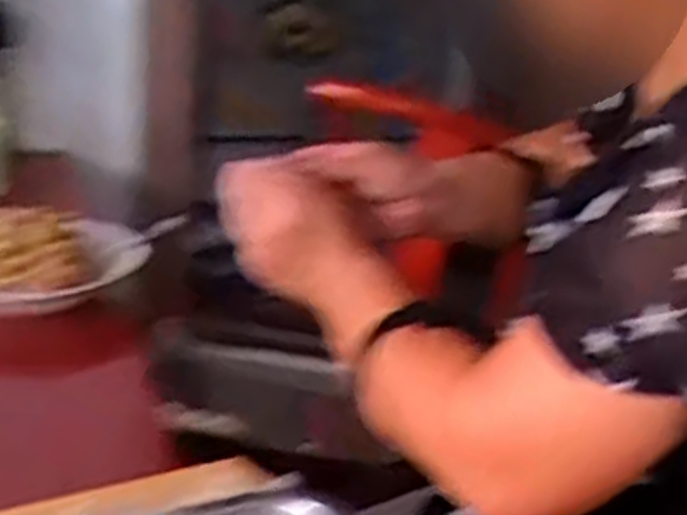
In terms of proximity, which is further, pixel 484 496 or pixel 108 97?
pixel 108 97

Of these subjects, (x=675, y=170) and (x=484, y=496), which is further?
(x=484, y=496)

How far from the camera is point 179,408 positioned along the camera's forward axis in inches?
44.89

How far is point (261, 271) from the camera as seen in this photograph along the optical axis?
2.608 feet

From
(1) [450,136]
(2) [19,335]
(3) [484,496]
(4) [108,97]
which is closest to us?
(3) [484,496]

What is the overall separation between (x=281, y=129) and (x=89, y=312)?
1505 millimetres

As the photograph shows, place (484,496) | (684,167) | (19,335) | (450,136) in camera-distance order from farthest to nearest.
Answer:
(450,136)
(19,335)
(484,496)
(684,167)

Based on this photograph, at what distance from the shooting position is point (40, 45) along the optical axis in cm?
126.3

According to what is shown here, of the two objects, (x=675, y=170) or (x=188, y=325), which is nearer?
(x=675, y=170)

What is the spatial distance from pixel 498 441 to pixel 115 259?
466 millimetres

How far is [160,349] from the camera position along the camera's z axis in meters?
1.288

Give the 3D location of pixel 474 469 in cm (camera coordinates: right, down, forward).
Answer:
(7.7, 12.4, 59.6)

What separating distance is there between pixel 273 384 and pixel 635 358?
787 millimetres

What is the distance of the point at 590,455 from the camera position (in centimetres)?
56.7

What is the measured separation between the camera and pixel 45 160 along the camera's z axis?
4.234ft

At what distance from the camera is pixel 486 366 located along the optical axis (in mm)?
592

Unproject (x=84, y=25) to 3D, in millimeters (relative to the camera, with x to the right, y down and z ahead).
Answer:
(-306, -275, 1253)

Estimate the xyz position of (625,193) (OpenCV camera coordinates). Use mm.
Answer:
(154, -35, 555)

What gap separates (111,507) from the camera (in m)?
0.581

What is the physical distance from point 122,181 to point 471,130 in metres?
0.495

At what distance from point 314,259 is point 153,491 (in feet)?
0.744

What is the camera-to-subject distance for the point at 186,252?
1.464m

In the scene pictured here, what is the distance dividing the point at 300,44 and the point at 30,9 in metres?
0.999
